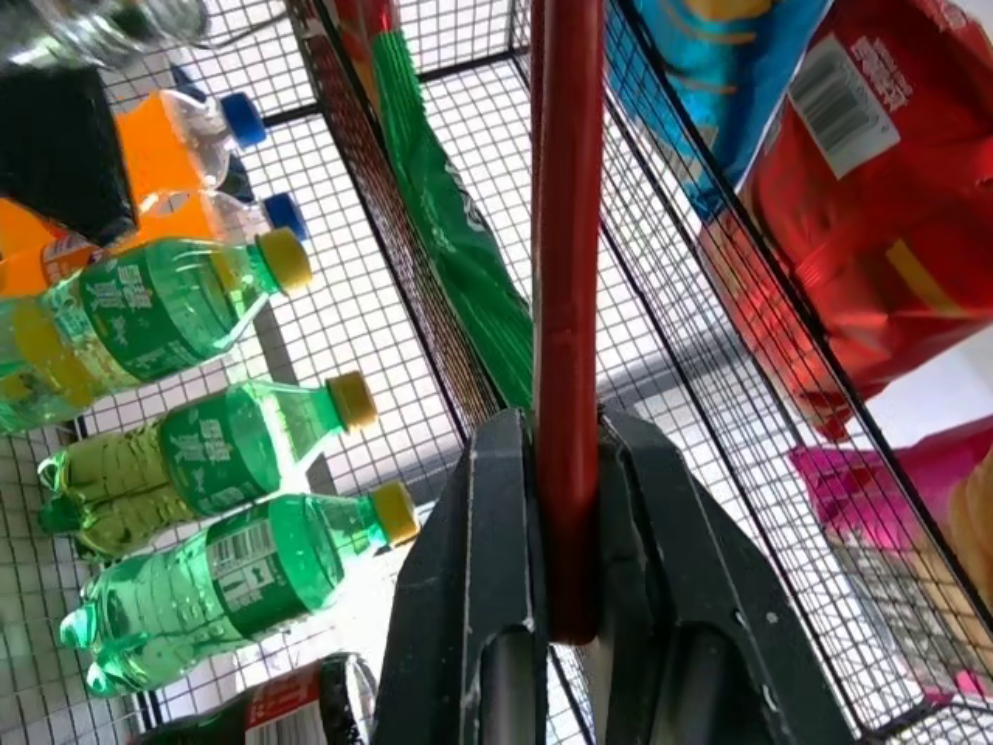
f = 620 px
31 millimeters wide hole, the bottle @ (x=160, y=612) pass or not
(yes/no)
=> No.
